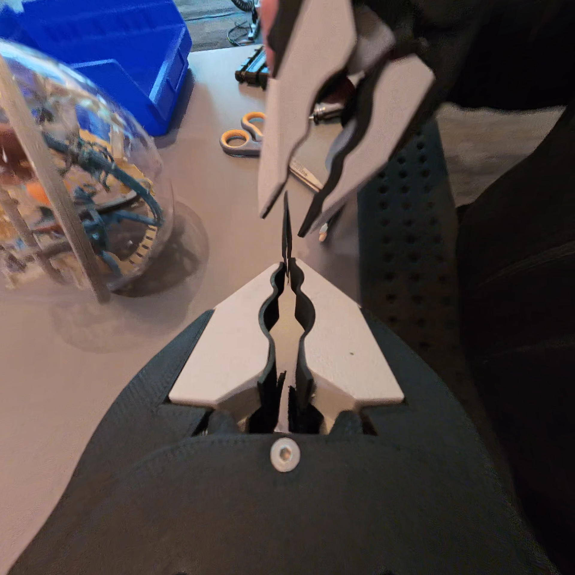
| sensor-to-point at <195, 253> distance | 0.29 m |
| range the point at <426, 154> to the point at <473, 176> | 1.25 m |
| d(the point at <195, 253>, the point at <11, 15>) | 0.55 m |
